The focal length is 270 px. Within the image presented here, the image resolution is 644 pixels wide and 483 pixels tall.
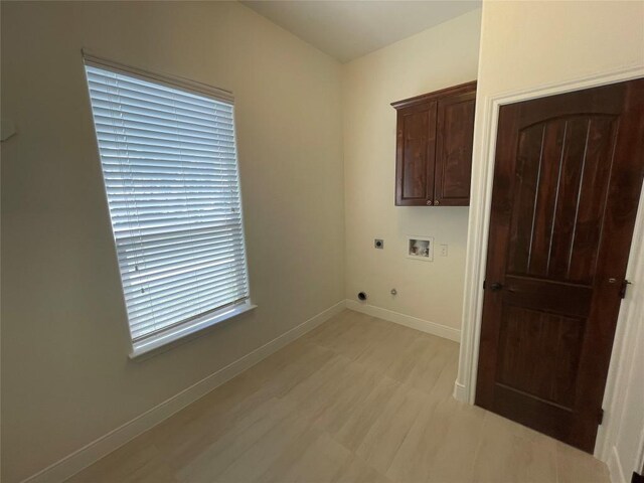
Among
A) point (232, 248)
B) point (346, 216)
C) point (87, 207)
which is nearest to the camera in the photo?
point (87, 207)

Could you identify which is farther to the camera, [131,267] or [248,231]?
[248,231]

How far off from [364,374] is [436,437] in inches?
27.1

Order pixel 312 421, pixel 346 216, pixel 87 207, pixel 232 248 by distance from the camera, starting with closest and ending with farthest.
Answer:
pixel 87 207
pixel 312 421
pixel 232 248
pixel 346 216

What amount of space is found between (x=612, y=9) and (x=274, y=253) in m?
2.45

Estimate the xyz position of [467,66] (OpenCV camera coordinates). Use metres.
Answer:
(1.24, -1.49, 2.27)

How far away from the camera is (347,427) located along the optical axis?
1732 mm

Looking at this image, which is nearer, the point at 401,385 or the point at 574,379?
the point at 574,379

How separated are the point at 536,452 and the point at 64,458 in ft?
8.63

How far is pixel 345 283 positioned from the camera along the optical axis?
3.46 meters

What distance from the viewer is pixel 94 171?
144 cm

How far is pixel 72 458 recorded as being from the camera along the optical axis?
148 cm

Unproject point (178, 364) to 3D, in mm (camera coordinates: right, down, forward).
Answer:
(-1012, 870, 1878)

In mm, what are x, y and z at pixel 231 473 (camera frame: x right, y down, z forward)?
(-498, 1283, 1473)

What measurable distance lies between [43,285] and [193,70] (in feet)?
5.01

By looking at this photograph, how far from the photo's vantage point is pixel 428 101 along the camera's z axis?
2238 millimetres

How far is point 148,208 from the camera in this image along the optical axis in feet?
5.45

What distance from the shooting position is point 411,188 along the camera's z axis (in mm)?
2461

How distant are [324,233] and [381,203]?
28.3 inches

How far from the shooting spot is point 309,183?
8.95 feet

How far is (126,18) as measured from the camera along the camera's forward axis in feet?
4.86

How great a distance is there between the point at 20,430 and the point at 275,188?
6.78 ft

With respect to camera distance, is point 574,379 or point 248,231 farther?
point 248,231
